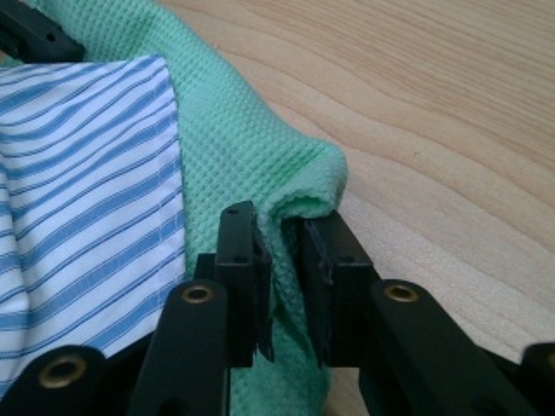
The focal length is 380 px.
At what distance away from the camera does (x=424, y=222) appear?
0.397 ft

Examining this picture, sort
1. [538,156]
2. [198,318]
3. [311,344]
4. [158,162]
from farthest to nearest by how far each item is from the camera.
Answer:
[538,156], [158,162], [311,344], [198,318]

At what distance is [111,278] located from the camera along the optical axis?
0.355ft

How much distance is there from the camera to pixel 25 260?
10.9 cm

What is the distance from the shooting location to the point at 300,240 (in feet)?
0.28

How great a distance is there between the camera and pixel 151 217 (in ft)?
0.33

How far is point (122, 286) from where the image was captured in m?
0.11

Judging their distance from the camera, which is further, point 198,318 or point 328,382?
point 328,382

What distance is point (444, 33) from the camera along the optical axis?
6.16 inches

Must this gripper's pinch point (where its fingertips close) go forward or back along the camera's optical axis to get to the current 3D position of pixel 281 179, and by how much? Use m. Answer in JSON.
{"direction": "back", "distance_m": 0.018}

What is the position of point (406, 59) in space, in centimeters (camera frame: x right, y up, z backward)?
(5.0, 5.8, -15.1)

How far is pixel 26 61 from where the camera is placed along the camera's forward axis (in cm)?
14.3

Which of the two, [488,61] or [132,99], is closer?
[132,99]

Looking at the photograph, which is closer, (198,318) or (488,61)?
(198,318)

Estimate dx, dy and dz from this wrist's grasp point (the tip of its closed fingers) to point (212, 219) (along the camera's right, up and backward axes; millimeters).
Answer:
(-16, 4, 16)

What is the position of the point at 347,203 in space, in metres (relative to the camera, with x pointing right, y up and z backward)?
(0.022, 0.001, -0.124)

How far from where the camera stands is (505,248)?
11.7cm

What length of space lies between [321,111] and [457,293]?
75mm

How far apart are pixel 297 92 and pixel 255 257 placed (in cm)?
9.0

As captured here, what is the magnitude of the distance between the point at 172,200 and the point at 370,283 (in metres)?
0.06

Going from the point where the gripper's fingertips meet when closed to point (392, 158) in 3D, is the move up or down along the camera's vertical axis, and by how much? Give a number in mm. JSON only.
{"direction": "up", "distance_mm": 23}

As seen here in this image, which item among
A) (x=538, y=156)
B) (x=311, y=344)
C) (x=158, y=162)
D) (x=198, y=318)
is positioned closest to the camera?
(x=198, y=318)

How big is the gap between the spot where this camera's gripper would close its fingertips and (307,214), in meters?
0.03

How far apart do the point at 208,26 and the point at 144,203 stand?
0.10m

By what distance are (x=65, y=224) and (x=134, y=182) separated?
0.087 feet

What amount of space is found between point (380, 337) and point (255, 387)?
0.03 m

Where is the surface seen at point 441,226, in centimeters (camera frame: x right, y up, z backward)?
(5.0, -0.6, -12.0)
